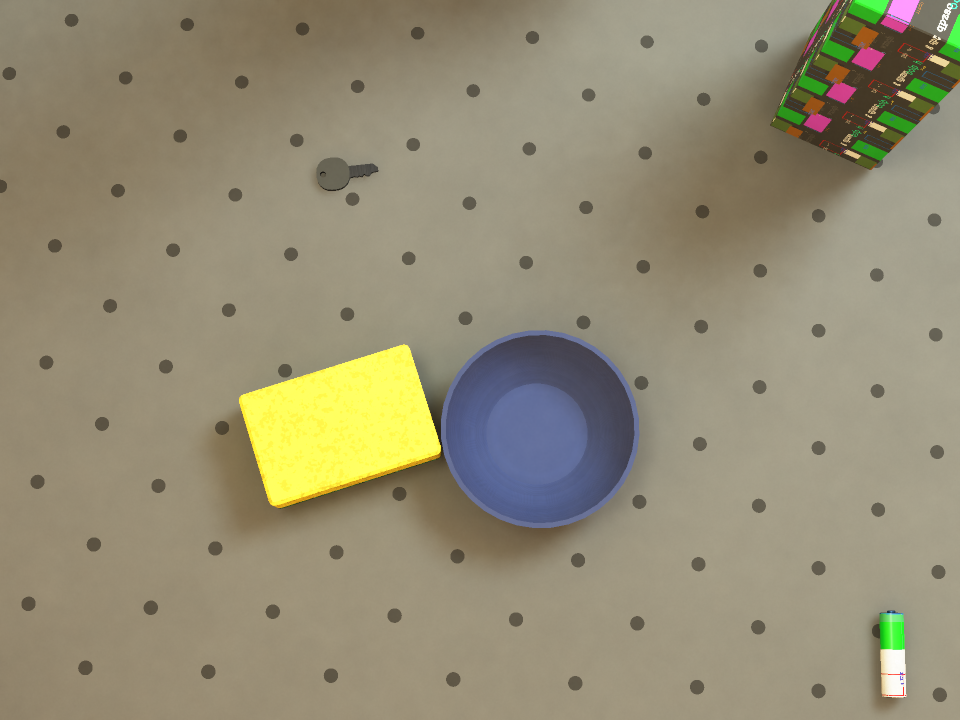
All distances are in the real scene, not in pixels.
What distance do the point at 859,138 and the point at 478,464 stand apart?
30.6 cm

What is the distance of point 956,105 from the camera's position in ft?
3.274

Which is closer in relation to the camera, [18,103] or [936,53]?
[936,53]

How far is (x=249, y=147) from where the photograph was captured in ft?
3.231

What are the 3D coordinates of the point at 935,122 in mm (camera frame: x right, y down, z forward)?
(292, -152, 996)

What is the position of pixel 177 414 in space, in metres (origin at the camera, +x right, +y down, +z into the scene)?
(-0.187, 0.034, 0.959)

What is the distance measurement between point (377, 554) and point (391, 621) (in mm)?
41

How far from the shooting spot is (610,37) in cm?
100.0

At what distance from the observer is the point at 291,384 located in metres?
0.926

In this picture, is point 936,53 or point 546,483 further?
point 546,483

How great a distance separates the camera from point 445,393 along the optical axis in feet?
3.163

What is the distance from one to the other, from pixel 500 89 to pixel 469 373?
0.629 ft

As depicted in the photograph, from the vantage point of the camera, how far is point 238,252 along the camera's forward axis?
97.5 centimetres

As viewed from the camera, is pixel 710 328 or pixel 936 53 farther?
pixel 710 328

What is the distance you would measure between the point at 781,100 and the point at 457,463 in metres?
0.312

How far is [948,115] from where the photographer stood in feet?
3.270

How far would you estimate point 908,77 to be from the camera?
839 millimetres

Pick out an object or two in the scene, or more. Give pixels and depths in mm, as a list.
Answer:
- key [340, 173]: 980 mm
- battery [892, 654]: 932 mm
